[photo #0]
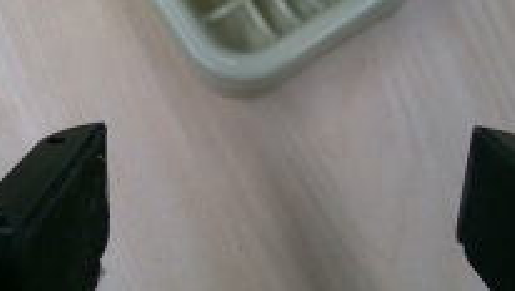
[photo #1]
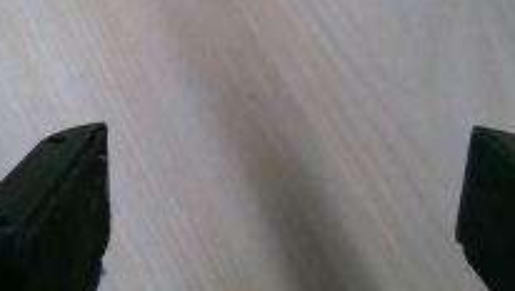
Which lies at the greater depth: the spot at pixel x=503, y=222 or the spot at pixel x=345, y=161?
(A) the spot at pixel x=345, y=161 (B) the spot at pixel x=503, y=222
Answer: A
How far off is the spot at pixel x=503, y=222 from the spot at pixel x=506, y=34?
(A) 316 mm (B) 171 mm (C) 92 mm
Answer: C
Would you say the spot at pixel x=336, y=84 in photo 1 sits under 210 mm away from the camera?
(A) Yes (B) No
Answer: A
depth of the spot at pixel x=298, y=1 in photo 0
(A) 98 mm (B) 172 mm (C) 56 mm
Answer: B
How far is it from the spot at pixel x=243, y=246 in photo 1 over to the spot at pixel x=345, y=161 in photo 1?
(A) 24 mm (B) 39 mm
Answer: B
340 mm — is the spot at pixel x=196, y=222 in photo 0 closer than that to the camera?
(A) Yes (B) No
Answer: A
